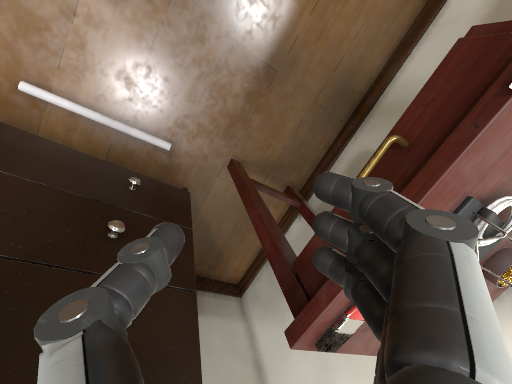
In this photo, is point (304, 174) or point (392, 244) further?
point (304, 174)

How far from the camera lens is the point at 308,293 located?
0.379 metres

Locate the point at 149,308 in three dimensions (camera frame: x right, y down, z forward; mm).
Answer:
(-183, 200, 411)

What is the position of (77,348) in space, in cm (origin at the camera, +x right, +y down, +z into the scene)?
(-4.9, 4.3, 6.6)

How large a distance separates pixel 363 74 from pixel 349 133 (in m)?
0.229

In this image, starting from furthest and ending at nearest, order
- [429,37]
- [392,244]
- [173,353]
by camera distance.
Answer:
1. [429,37]
2. [173,353]
3. [392,244]

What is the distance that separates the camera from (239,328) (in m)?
1.050

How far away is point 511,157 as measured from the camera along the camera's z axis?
27.1 centimetres

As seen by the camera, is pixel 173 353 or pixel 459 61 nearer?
pixel 459 61

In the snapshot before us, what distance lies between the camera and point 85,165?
2.230 ft

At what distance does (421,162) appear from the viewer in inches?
11.89

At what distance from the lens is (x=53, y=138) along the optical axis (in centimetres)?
75.7

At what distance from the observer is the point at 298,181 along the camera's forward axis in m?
1.081

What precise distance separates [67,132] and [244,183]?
0.587 meters

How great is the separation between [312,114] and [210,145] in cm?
42.2

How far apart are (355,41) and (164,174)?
2.812ft

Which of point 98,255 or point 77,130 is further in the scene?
point 77,130

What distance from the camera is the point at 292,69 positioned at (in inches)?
33.66

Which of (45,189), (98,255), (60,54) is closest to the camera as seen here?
(98,255)

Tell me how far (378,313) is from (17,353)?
15.69 inches

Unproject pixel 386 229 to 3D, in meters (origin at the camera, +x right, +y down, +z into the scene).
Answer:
(0.044, 0.013, 0.081)

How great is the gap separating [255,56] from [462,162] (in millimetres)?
730

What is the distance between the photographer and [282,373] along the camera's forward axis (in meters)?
0.832
